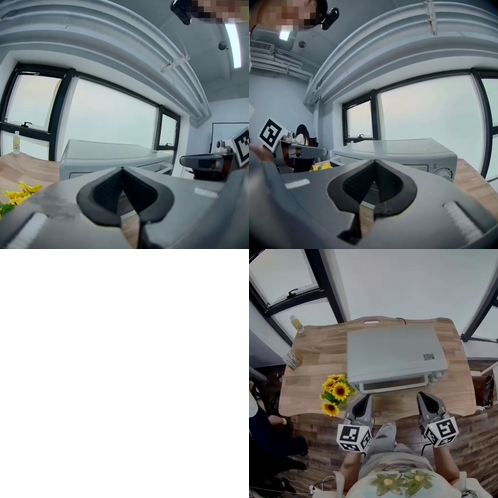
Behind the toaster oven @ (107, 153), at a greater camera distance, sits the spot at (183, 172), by 144.8 cm.
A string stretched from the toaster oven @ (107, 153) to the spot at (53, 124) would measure 87.2 cm.
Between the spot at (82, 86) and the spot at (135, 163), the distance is 112.6 cm.
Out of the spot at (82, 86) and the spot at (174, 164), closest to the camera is the spot at (82, 86).
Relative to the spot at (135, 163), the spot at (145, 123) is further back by 124.7 cm.
